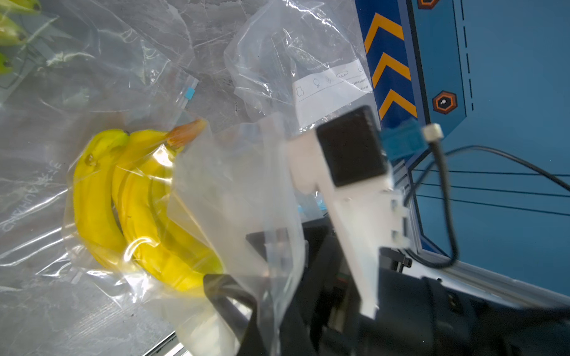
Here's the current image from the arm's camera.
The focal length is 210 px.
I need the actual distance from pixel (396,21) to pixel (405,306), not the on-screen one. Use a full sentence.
Between pixel (396,21) and pixel (405,306), the distance is 54.6 cm.
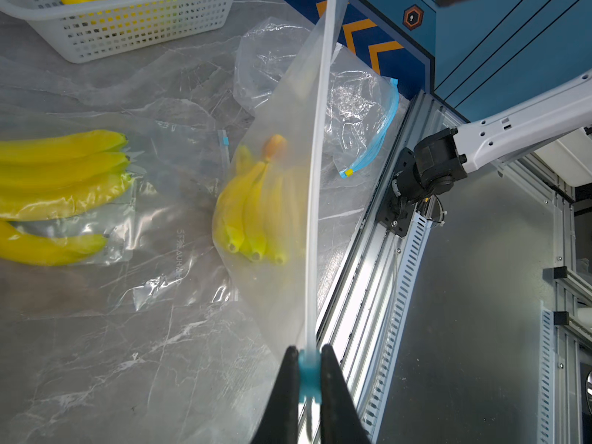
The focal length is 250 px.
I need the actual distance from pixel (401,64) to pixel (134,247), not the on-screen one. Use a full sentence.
Between pixel (401,64) and pixel (134,247), the distance is 70.4 cm.
